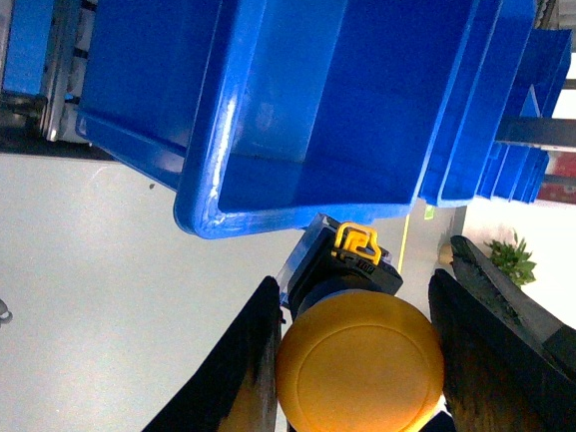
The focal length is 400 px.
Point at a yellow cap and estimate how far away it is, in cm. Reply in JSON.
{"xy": [360, 361], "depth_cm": 8.1}
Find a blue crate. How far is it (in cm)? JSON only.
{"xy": [276, 87], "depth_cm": 48.0}
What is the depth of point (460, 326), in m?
0.078
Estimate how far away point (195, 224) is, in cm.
20.7
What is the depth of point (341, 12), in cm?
55.1
